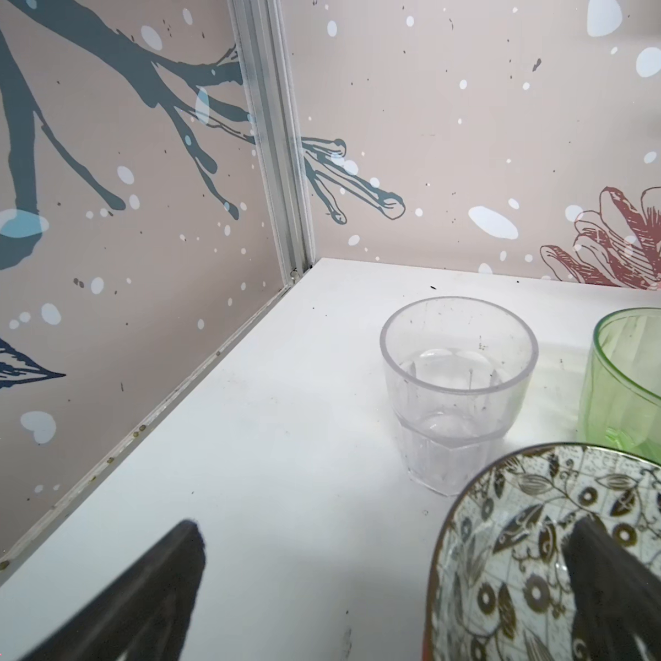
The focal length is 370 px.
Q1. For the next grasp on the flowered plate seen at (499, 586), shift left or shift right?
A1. It's right for the flowered plate seen at (499, 586).

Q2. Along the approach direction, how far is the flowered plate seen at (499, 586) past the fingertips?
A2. About 0.020 metres, forward only.

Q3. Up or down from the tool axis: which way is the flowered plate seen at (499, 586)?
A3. Move down.

